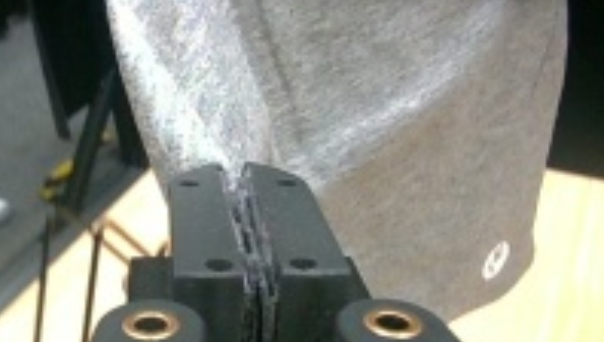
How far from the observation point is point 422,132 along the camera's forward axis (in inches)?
7.99

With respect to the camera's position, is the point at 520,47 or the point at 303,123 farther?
the point at 520,47

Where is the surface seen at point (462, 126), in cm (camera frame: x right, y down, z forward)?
(4.7, -1.3, 21.5)

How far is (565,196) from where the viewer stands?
0.57 m

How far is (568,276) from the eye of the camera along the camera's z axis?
1.639 feet

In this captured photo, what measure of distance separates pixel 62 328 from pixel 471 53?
36.0cm

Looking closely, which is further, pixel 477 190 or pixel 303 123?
pixel 477 190

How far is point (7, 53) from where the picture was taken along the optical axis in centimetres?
235.5

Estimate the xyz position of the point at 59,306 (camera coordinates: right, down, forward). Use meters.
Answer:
(-0.182, 0.102, 0.470)

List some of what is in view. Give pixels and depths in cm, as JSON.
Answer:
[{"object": "cloth", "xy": [367, 108], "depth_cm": 19.2}]

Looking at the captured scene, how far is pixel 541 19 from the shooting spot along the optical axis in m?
0.23

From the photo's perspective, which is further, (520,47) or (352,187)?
(520,47)

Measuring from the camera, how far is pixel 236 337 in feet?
0.28

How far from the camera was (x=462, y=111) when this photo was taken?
0.697 ft

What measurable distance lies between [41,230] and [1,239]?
99 millimetres

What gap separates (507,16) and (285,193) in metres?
0.13

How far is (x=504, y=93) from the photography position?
0.22 m
